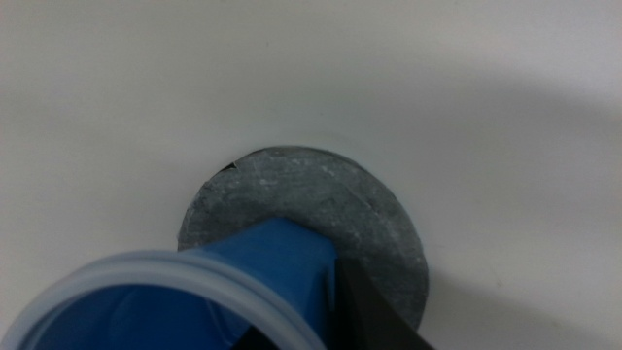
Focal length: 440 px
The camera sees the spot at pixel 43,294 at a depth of 183 mm.
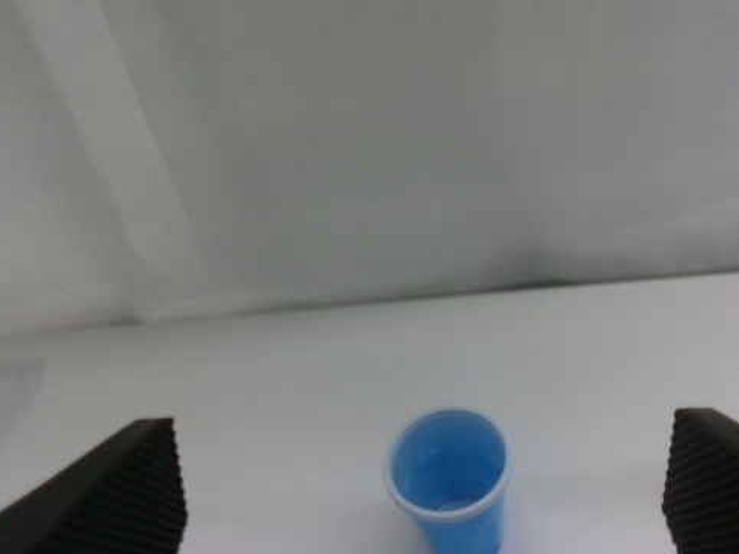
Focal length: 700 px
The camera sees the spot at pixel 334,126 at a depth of 521 mm.
